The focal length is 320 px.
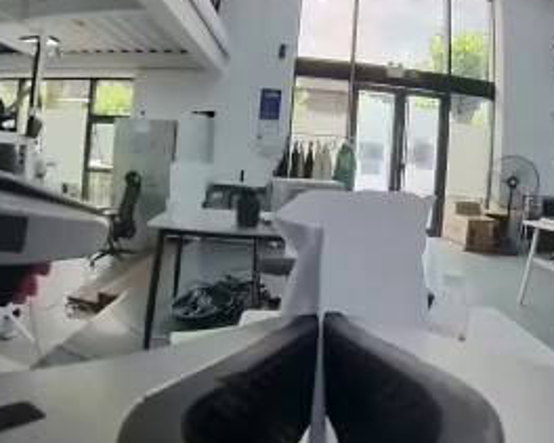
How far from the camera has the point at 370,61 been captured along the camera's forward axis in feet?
15.715

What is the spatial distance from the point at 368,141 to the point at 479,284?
9.699ft

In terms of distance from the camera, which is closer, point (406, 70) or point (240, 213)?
point (240, 213)

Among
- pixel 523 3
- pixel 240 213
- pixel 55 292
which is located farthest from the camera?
pixel 523 3

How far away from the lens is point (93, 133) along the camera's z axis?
5.374 m

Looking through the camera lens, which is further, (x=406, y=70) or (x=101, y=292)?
(x=406, y=70)

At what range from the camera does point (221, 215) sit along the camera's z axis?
229.0 cm

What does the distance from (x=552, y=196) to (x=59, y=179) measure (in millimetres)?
9152

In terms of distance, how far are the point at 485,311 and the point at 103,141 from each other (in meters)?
6.133

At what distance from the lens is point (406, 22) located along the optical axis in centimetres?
462.3

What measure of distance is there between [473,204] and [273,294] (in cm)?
383.6

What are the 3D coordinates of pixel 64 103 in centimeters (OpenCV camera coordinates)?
(-415.4, -206.7, 533.7)

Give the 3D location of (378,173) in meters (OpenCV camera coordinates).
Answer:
(1.731, -0.795, 5.187)

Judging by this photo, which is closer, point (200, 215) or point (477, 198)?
point (200, 215)

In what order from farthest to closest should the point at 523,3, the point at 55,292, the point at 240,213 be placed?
the point at 523,3, the point at 55,292, the point at 240,213

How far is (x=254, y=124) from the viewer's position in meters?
4.906

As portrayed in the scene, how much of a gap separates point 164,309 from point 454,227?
175.12 inches

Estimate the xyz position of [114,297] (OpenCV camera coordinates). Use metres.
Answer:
(-1.538, 0.745, 2.947)

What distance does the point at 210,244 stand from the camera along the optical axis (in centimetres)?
469.6

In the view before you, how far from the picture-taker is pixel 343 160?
4743 mm

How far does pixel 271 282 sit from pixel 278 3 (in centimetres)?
440.9

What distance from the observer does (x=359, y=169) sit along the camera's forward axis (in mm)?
5188

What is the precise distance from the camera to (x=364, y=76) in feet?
15.842
